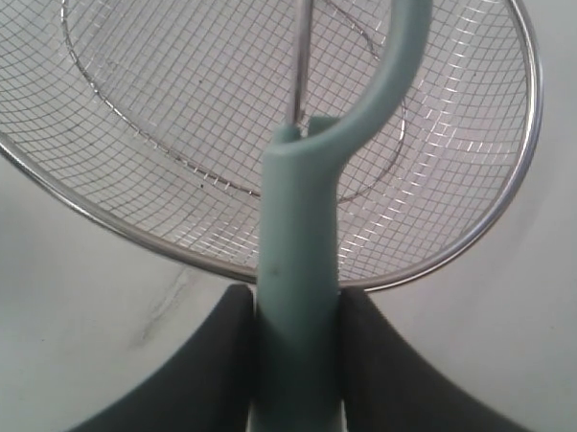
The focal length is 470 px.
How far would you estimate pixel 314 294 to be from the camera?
0.337 feet

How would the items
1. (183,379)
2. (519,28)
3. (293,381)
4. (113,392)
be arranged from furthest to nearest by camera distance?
1. (113,392)
2. (519,28)
3. (293,381)
4. (183,379)

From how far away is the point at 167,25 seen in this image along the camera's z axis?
26.8cm

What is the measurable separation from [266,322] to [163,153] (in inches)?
7.06

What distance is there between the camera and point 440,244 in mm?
268

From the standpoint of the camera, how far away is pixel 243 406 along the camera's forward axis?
0.106 metres

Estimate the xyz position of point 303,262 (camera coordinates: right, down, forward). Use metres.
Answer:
(0.003, 0.010, 0.103)

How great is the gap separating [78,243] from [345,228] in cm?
14.6

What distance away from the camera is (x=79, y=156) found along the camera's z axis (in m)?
0.260

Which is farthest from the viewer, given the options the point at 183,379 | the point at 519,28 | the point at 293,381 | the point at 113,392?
the point at 113,392

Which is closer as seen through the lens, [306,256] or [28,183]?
[306,256]

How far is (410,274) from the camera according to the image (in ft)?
0.662

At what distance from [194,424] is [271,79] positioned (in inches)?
9.01

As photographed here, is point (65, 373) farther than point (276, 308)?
Yes

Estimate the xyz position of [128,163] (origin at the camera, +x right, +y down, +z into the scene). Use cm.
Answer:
(-8.7, -2.9, 26.0)

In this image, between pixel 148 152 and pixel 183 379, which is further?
pixel 148 152

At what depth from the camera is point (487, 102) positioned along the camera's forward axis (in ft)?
0.899

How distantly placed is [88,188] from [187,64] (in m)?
0.088

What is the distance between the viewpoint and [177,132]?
0.263 meters

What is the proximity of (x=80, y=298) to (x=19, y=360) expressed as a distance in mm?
43

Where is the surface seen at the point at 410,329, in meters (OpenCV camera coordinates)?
(0.067, 0.063, 0.263)

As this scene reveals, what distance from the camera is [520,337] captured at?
26.5 cm

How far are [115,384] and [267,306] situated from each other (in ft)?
0.610
